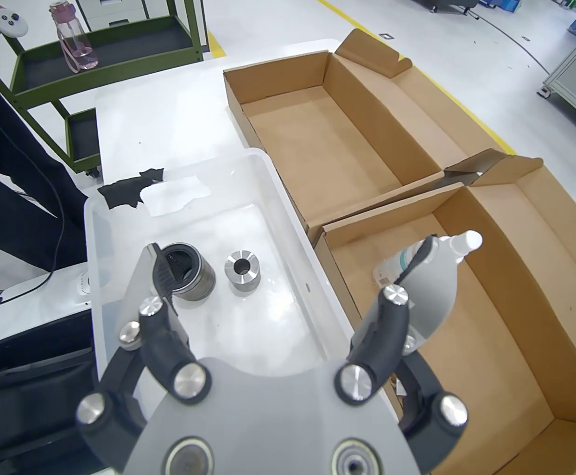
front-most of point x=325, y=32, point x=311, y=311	Point x=311, y=311.
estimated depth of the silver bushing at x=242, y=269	254 mm.
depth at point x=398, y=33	1627 mm.
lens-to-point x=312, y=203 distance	334 mm.
